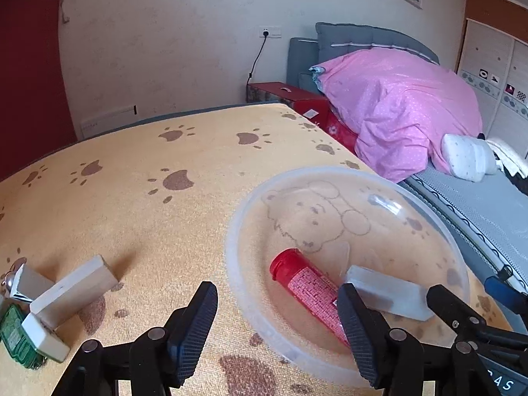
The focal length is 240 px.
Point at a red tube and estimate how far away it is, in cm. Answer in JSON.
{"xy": [307, 291], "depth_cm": 16.2}
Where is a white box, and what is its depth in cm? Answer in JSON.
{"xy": [76, 291], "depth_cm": 13.9}
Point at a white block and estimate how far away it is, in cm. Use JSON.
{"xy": [389, 291], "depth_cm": 16.4}
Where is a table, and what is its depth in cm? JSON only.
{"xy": [138, 213], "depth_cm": 23.4}
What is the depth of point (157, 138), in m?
0.351
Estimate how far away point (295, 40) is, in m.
1.346
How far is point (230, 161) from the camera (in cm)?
31.5
